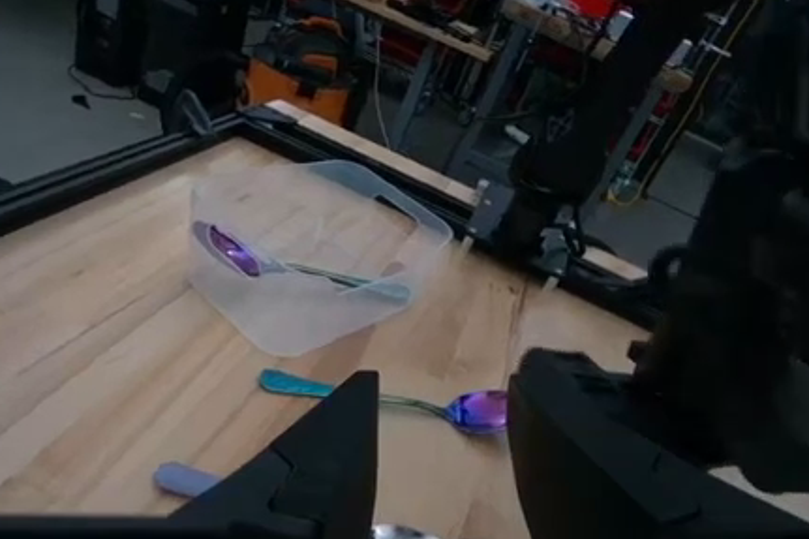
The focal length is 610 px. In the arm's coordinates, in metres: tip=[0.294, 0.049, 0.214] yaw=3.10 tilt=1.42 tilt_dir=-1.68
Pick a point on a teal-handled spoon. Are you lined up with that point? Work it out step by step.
Teal-handled spoon: at (393, 399)
Where the gripper would land if lowered vertically: below the image
Error right in the image ≈ 0.065 m
Error up in the image ≈ 0.273 m
Image right, in the arm's axes = (cos(yaw), sin(yaw)) = (cos(3.10), sin(3.10)) = (-0.999, 0.042)
Image up, in the arm's axes = (-sin(yaw), cos(yaw)) = (-0.042, -0.999)
Move = error right * image right + error up * image up = 0.065 * (-0.999, 0.042) + 0.273 * (-0.042, -0.999) = (-0.076, -0.270) m
Target = tip + move = (0.294, 0.049) + (-0.076, -0.270) = (0.218, -0.221) m
Distance to move = sqrt((-0.076)^2 + (-0.270)^2) = 0.280 m
Lined up (within 0.02 m)? 0.280 >= 0.02, so no
